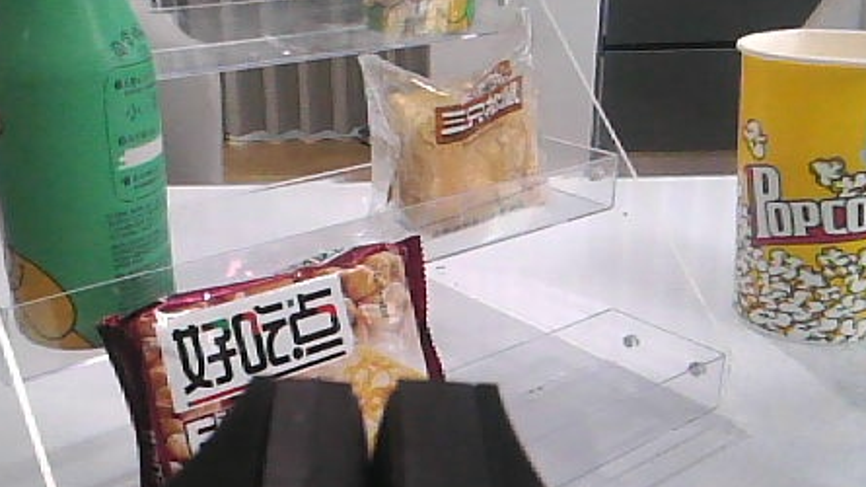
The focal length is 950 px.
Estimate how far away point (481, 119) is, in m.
0.48
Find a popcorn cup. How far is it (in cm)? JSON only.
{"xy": [831, 187], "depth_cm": 54.8}
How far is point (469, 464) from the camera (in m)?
0.09
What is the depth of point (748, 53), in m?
0.57
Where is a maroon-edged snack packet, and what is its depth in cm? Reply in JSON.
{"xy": [277, 355], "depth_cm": 36.9}
